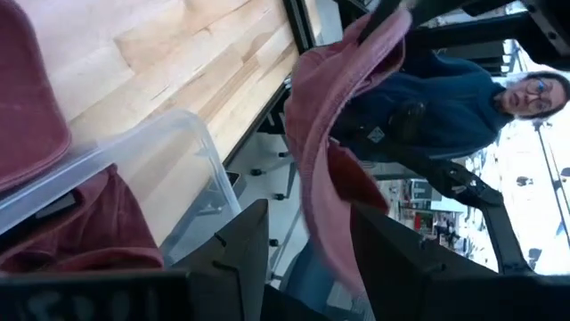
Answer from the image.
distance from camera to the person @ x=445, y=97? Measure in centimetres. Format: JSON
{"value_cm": 111.4}
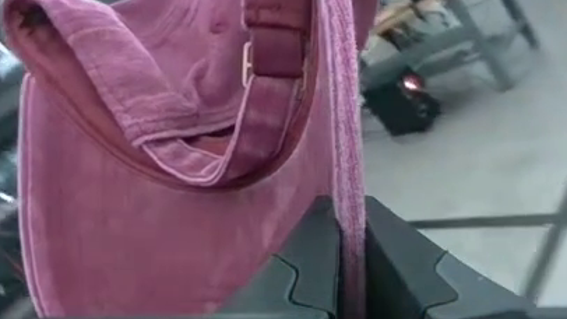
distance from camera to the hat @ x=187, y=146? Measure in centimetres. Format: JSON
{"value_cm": 19.4}
